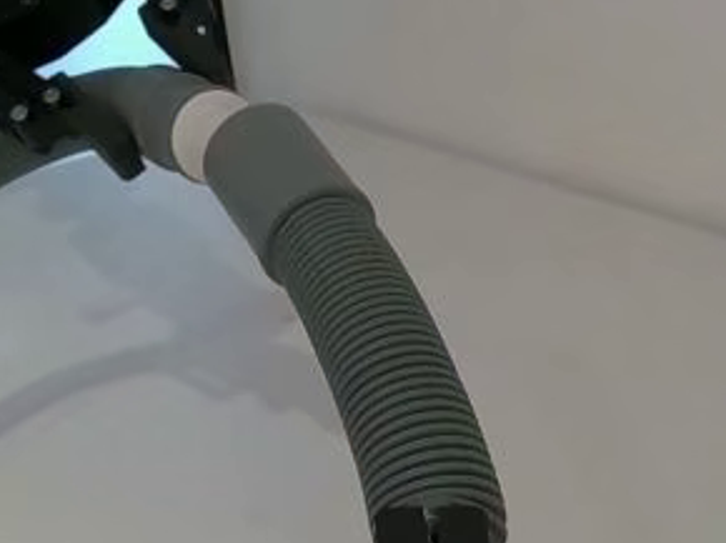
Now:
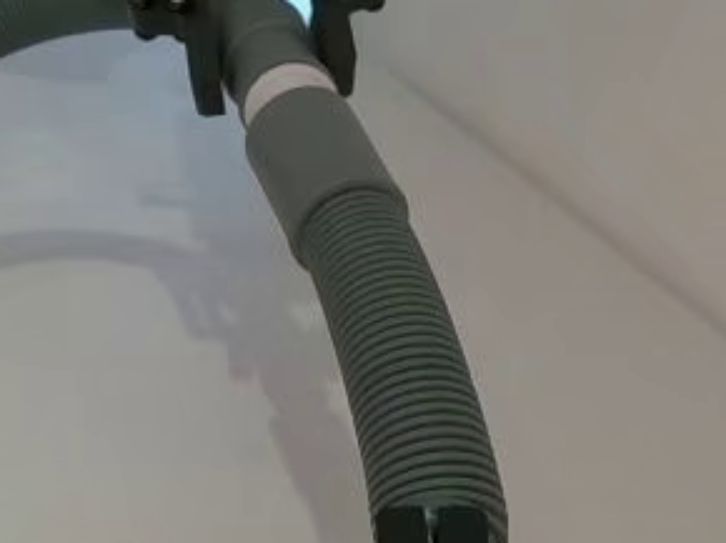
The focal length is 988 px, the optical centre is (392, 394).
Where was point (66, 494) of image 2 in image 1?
out of view
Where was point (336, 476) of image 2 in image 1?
[340, 516]
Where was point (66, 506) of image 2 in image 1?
out of view
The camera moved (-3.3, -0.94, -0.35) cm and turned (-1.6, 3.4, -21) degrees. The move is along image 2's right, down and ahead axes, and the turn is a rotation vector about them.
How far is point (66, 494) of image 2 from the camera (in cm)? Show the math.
In image 1: out of view, so can't triangulate
Depth ≈ 33.7 cm
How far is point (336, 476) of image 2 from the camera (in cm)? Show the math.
In image 1: (340, 516)
Lens distortion: small
Without the rotation = (340, 516) rotated by (1.6, -3.4, 21) degrees = (247, 452)
Parallax in x = 247 - 336 = -89 px
Pixels from centre = 247 - 392 = -145 px
Depth = (focal length * move right - pixels from centre * move ahead) / parallax = (988 * (-3.3) - (-145) * (-0.35)) / (-89) = (-3260.4 - 50.75) / (-89) = -3311.15 / (-89) = 37.2 cm
